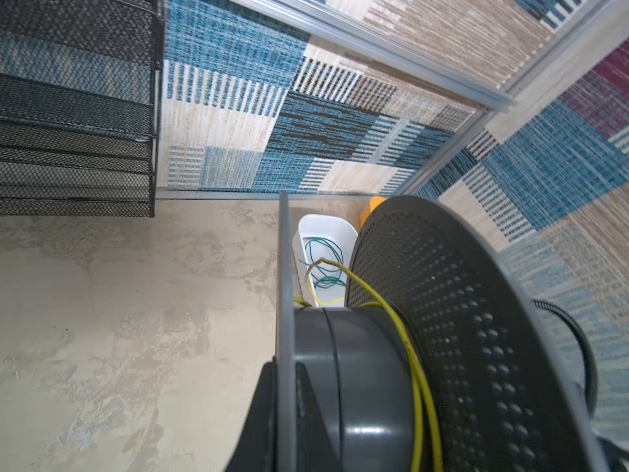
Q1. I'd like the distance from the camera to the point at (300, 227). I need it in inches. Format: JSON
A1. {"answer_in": 23.0}

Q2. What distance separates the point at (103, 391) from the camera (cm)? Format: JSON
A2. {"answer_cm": 33.6}

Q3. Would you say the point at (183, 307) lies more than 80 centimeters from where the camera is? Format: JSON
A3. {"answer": false}

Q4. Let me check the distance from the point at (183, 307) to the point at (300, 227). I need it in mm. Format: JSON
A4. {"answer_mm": 278}

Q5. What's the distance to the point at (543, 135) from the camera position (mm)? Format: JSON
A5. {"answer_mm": 675}

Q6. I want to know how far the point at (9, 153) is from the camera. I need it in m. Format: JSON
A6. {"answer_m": 0.353}

